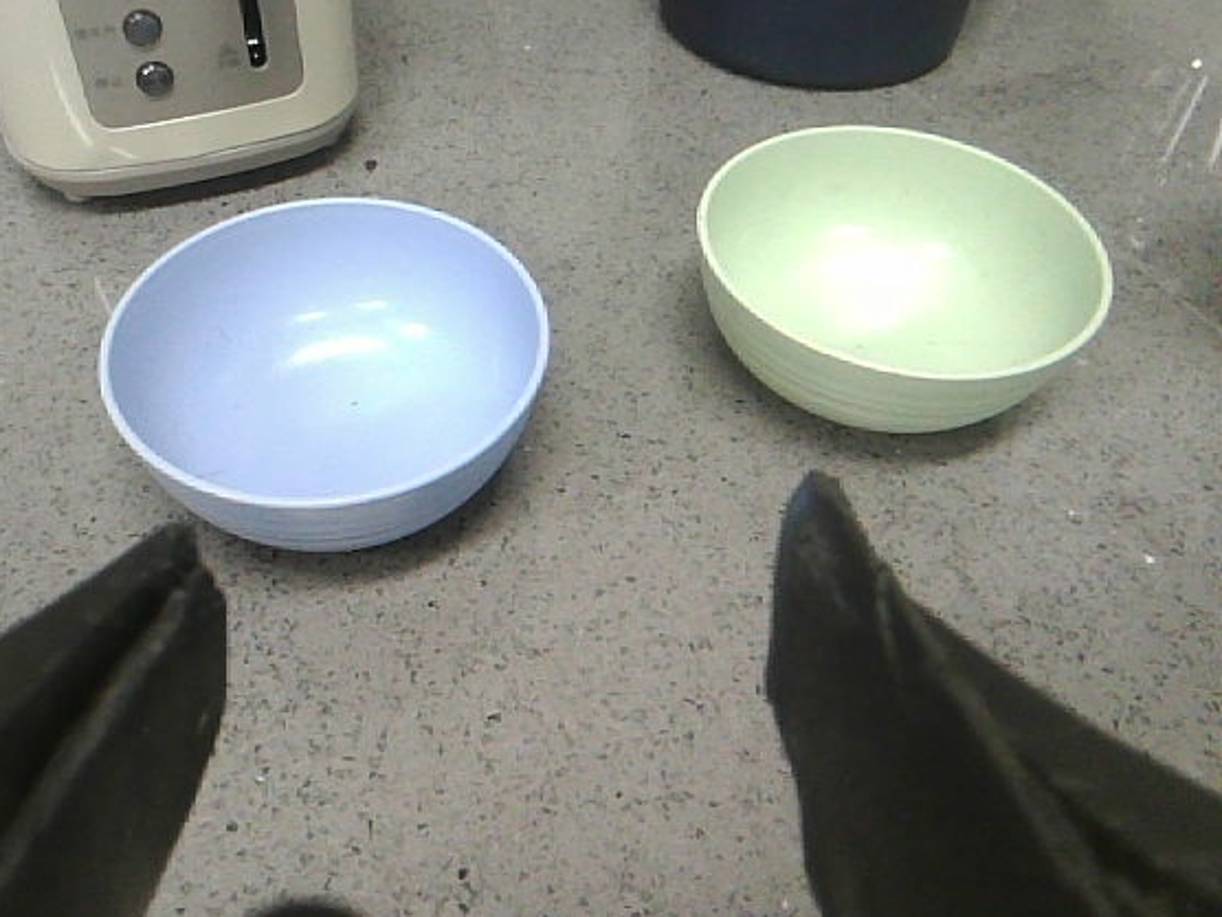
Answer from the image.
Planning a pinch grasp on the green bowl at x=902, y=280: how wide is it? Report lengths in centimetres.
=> 12.6 centimetres.
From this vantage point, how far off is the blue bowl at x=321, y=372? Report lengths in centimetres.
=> 38.1 centimetres.
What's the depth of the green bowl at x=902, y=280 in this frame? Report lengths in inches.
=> 16.4 inches.
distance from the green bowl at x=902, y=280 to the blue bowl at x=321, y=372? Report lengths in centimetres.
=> 22.3 centimetres.
